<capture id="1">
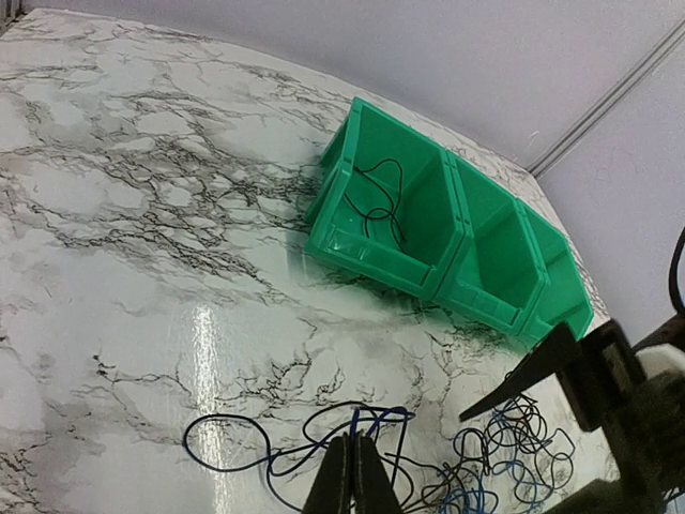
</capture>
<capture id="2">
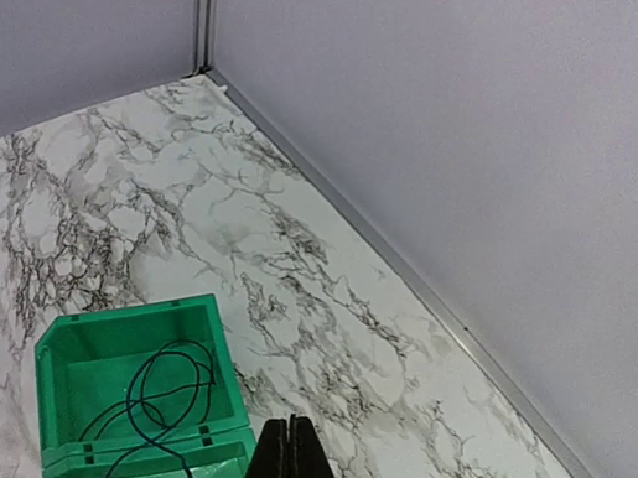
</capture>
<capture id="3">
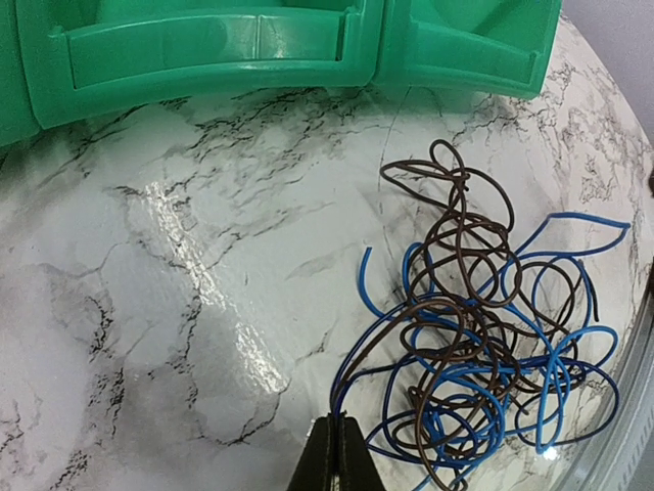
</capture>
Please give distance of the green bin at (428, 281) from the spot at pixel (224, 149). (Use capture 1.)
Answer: about 229mm
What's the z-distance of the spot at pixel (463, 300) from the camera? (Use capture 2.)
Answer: about 482mm
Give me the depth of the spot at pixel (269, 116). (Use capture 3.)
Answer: about 136mm
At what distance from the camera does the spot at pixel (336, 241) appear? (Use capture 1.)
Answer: about 276mm
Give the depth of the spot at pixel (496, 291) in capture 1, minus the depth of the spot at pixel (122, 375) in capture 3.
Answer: 294mm
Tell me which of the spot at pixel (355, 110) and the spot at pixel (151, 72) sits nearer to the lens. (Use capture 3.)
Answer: the spot at pixel (151, 72)
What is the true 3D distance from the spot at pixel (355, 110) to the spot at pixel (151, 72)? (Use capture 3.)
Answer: about 93mm
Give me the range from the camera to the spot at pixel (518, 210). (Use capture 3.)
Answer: about 175mm
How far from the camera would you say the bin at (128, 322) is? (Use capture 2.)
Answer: about 335mm
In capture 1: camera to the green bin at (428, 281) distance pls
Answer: about 303mm
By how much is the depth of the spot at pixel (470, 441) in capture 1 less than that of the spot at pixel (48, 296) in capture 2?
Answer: 115mm
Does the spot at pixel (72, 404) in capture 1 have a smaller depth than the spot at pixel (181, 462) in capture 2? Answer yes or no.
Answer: yes
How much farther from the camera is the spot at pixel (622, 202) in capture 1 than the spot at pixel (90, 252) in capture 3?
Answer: 579mm
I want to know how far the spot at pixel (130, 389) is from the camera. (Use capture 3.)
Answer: about 95mm
